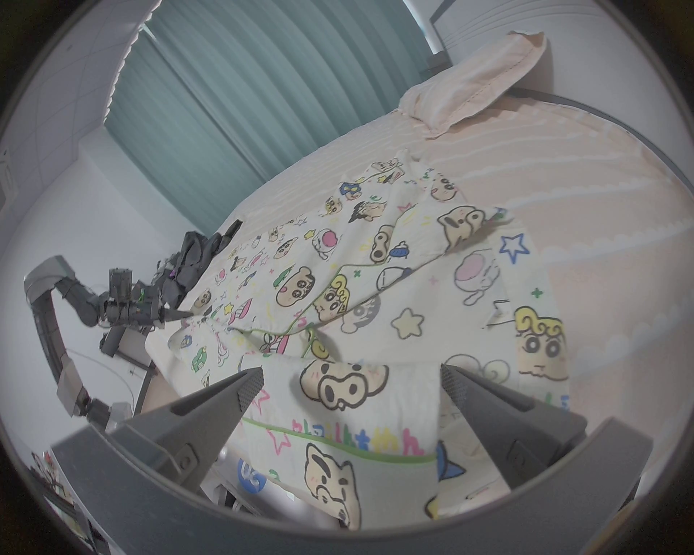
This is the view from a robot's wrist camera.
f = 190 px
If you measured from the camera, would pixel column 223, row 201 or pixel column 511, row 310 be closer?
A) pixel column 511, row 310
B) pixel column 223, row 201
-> A) pixel column 511, row 310
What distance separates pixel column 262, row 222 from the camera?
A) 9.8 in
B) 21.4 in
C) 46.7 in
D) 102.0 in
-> B) 21.4 in
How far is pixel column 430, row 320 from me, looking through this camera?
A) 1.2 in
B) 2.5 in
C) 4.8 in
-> C) 4.8 in
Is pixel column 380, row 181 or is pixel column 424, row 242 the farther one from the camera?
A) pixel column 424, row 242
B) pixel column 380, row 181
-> B) pixel column 380, row 181
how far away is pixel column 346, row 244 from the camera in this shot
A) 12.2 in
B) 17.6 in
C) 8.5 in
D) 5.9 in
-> C) 8.5 in
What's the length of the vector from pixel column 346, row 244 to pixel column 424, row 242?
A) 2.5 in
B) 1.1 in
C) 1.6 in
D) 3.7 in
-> D) 3.7 in
